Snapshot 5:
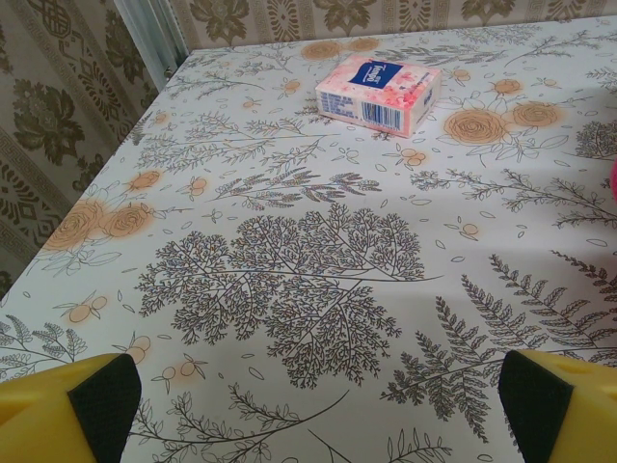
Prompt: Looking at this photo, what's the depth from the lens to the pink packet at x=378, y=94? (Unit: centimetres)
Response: About 25.0 cm.

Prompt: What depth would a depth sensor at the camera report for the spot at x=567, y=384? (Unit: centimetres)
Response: 7.0 cm or so.

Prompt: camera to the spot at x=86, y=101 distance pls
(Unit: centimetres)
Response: The depth is 35.4 cm.

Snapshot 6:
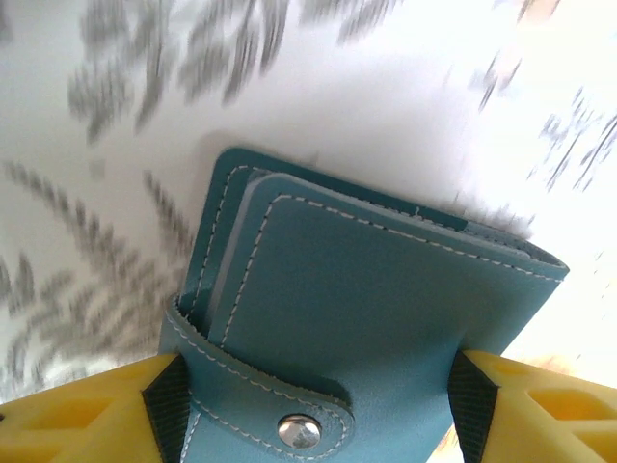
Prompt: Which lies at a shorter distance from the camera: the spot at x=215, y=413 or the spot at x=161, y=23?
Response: Going with the spot at x=161, y=23.

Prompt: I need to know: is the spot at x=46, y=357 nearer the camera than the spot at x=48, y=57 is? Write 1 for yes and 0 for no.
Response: 0

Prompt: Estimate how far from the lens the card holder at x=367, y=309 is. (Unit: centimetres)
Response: It's about 8.0 cm away.

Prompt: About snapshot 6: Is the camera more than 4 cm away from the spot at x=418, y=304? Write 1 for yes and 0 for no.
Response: 1

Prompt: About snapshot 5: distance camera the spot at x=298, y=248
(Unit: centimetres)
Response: Maybe 21.0 cm.

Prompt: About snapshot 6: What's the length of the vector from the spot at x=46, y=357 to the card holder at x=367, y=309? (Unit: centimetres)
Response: Close to 8.8 cm.

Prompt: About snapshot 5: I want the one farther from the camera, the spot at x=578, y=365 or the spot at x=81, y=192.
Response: The more distant is the spot at x=81, y=192.

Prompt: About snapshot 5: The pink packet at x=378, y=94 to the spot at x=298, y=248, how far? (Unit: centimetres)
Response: roughly 12.0 cm

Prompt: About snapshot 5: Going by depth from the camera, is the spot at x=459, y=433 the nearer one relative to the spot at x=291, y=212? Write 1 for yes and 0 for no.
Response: 1

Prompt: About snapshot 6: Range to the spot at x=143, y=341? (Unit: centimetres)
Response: Roughly 10.0 cm.

